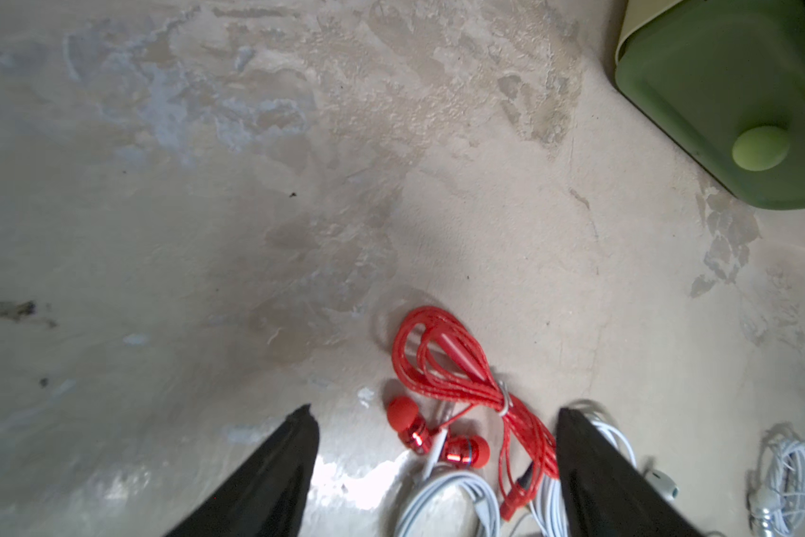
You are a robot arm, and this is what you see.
### Question for the scene: gripper goes 20 cm ahead in its facing direction — is the round green knob at (763, 144) still beyond it? Return a boolean.
false

### To line the tool tip up with the round green knob at (763, 144), do you move up or down in the image?
up

### Is the round green knob at (763, 144) further left than the gripper is? Return a boolean.
false

